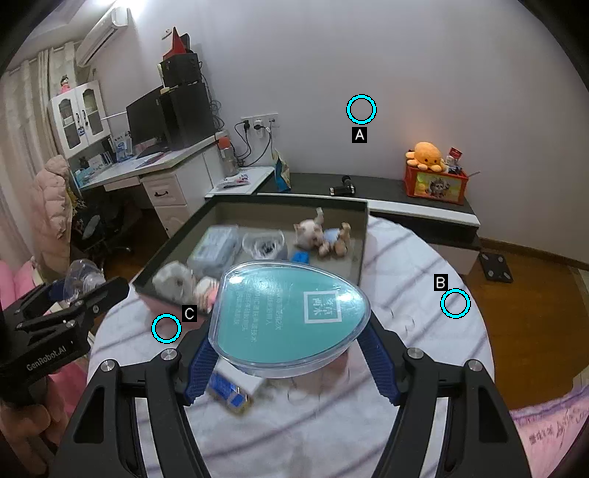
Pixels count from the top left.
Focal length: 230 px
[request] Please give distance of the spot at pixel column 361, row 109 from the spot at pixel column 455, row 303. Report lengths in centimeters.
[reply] 112.6 centimeters
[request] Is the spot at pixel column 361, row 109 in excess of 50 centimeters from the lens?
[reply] yes
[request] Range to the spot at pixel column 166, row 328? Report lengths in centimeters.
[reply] 26.1 centimeters
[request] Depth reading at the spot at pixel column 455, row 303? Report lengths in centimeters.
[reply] 22.8 centimeters
